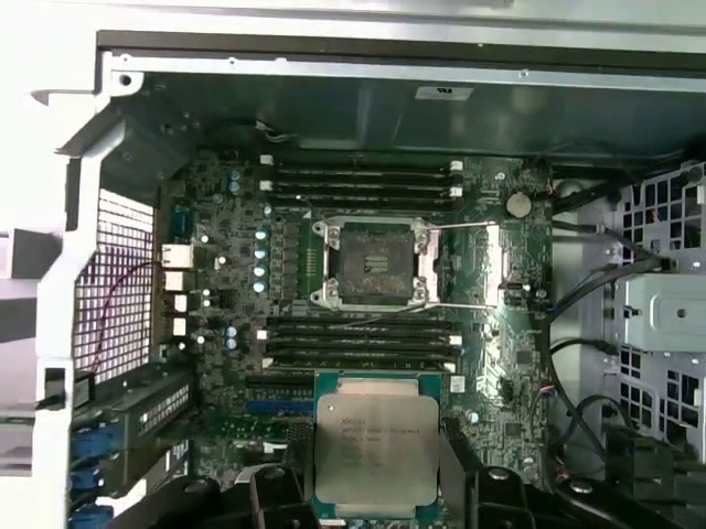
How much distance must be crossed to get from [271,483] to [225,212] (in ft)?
0.913

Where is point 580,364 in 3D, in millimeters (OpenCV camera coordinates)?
(194, 80, 366)

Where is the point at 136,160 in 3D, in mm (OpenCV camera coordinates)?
(-124, -63, 252)

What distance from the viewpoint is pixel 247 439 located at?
0.283 m

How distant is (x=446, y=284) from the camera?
35.3 cm

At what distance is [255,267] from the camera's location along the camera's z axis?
1.150 ft

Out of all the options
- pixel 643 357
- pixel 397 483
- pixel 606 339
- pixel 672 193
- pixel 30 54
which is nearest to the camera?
pixel 397 483

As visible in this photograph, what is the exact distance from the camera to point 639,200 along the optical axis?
1.127ft

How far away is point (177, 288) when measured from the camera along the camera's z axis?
0.323 m

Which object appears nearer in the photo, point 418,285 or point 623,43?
point 623,43

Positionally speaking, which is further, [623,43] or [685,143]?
[685,143]

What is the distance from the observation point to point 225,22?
20.2cm

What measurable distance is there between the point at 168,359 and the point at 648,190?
391 millimetres

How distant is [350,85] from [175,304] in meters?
0.212

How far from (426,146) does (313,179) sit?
0.092m

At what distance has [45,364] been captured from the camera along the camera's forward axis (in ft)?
0.652

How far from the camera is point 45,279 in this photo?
7.85 inches

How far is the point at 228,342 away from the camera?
0.340 metres

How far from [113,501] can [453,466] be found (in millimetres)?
207

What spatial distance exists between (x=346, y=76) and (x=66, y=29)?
0.132 metres

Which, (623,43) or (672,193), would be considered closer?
(623,43)

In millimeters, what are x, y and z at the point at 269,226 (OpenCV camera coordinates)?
(-65, -34, 351)

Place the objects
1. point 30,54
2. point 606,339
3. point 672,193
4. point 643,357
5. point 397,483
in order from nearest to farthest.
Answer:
point 397,483
point 30,54
point 672,193
point 643,357
point 606,339
